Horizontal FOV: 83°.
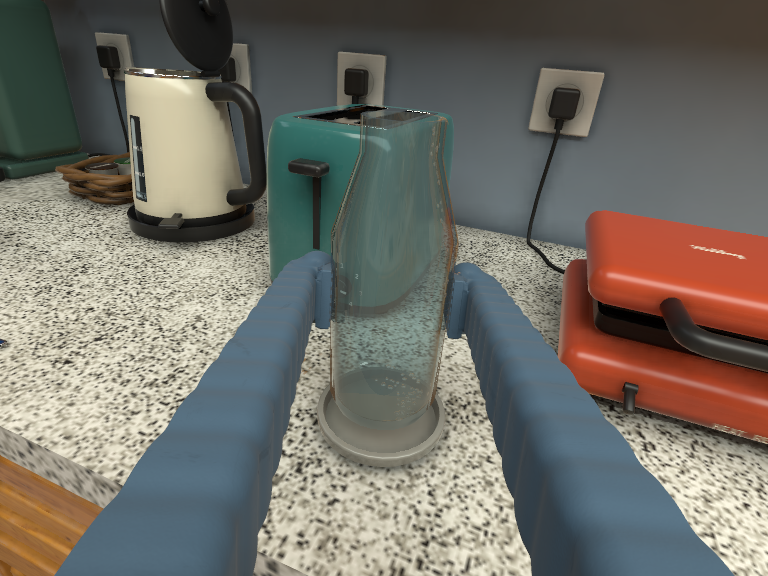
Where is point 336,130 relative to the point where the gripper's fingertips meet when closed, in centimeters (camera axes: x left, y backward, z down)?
(4.8, -10.1, -14.9)

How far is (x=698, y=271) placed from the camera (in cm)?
34.9

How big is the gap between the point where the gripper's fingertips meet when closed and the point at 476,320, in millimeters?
92

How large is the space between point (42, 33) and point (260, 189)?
1.914 feet

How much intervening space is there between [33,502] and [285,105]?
67.3 cm

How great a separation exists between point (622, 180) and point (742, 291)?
368 millimetres

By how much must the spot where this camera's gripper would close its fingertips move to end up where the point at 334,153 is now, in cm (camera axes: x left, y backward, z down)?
(5.0, -10.2, -12.8)

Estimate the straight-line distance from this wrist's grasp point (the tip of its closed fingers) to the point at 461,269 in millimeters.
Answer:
51

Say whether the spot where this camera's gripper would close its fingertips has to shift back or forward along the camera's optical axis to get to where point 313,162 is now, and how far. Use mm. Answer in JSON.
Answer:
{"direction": "forward", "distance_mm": 91}

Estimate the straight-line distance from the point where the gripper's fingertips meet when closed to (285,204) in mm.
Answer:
197

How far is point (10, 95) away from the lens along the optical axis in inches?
30.35

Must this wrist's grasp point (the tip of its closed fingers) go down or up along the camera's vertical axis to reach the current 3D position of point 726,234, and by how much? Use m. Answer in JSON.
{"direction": "up", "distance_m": 0.057}

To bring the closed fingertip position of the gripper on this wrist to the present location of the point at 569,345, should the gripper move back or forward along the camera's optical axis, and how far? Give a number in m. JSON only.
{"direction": "forward", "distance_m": 0.071}

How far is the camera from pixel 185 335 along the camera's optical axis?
424 mm

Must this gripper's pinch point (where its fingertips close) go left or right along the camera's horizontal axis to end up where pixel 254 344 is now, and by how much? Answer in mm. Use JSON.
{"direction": "left", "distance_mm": 47}

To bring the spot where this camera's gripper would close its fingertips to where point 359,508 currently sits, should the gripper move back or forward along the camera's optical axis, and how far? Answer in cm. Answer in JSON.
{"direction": "back", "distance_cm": 2.7}

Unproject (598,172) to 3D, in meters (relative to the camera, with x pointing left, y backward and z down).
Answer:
(-0.319, -0.651, -0.172)

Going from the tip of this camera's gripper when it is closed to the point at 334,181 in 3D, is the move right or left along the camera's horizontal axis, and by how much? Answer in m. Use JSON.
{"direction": "left", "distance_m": 0.051}

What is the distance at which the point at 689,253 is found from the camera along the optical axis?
0.384 m

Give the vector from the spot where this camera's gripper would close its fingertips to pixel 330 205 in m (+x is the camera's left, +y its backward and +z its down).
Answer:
(0.056, -0.122, -0.084)
